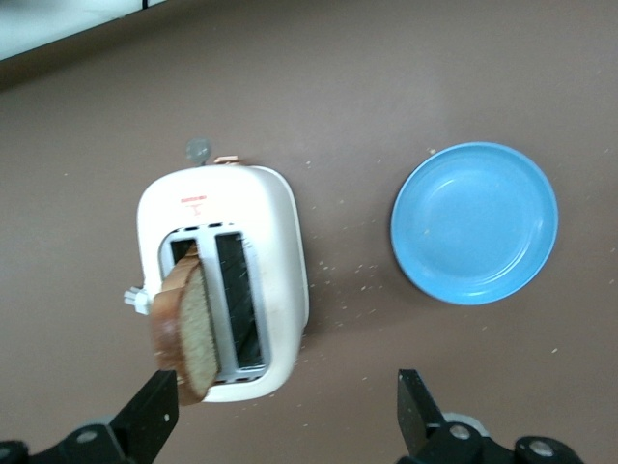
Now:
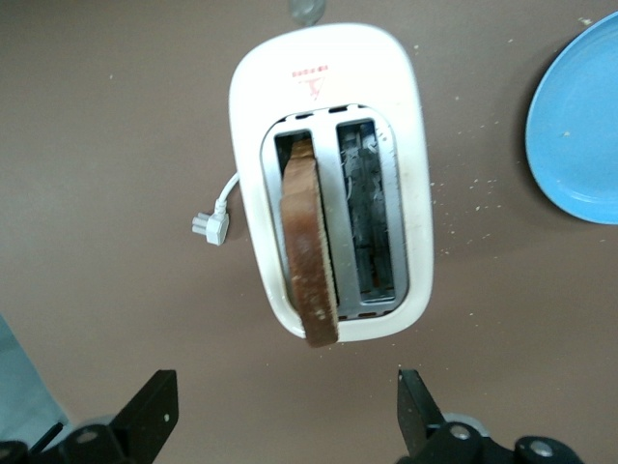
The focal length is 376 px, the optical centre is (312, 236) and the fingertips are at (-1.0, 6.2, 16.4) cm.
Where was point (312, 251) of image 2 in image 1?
[172, 334]
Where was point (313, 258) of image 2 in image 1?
[171, 339]
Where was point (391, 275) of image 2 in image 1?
[260, 348]
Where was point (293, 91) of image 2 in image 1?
[181, 212]
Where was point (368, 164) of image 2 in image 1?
[241, 263]
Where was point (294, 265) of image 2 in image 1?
[157, 344]
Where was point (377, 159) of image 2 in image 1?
[244, 261]
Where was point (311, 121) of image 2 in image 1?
[196, 232]
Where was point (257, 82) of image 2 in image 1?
[156, 204]
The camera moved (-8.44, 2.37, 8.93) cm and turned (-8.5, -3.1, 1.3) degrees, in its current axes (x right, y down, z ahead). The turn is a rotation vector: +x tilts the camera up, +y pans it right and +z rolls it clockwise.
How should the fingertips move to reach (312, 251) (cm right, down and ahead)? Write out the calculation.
Match in image 1: (172, 334)
Lens distortion: small
Corrected for the turn = (172, 334) rotated by (8.5, 3.1, -1.3) degrees = (200, 278)
Parallax in x = 200 − 312 = -112 px
Pixels from centre = 200 − 312 = -112 px
Depth = (focal length × move right − pixels from centre × move ahead) / parallax = (376 × (-8.44) − (-112) × 8.93) / (-112) = (-3173.44 − (-1000.16)) / (-112) = -2173.28 / (-112) = 19.4 cm
Right of the camera = (x − centre x) × depth / focal length = (312 − 312) × 19.4 / 376 = 0.0 cm
Down from the camera = (y − centre y) × depth / focal length = (251 − 236) × 19.4 / 376 = 0.8 cm
From the fingertips = (right, down, depth) − fingertips = (0.0, 0.8, 19.4) − (-1.0, 6.2, 16.4) = (1.0, -5.4, 3.0) cm
Between the fingers? no
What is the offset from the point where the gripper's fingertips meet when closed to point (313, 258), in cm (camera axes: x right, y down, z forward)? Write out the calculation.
Match in image 1: (171, 339)
Lens distortion: small
Corrected for the turn = (171, 339) rotated by (8.5, 3.1, -1.3) degrees = (199, 282)
Parallax in x = 199 − 313 = -114 px
Pixels from centre = 199 − 312 = -113 px
Depth = (focal length × move right − pixels from centre × move ahead) / parallax = (376 × (-8.44) − (-113) × 8.93) / (-114) = (-3173.44 − (-1009.09)) / (-114) = -2164.35 / (-114) = 19.0 cm
Right of the camera = (x − centre x) × depth / focal length = (313 − 312) × 19.0 / 376 = 0.1 cm
Down from the camera = (y − centre y) × depth / focal length = (258 − 236) × 19.0 / 376 = 1.1 cm
From the fingertips = (right, down, depth) − fingertips = (0.1, 1.1, 19.0) − (-1.0, 6.2, 16.4) = (1.1, -5.1, 2.6) cm
Between the fingers? no
